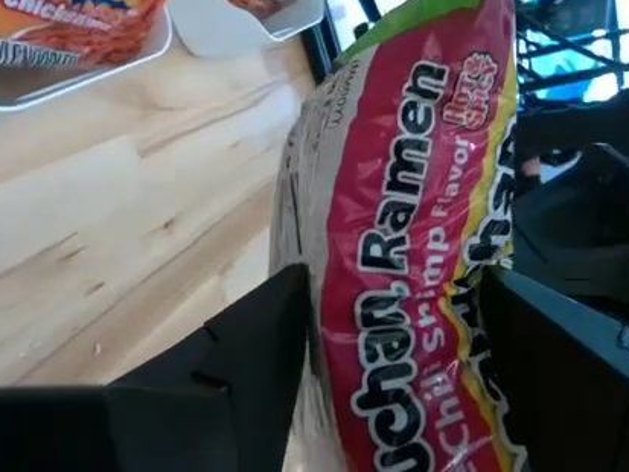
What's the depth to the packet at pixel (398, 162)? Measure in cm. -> 9.1
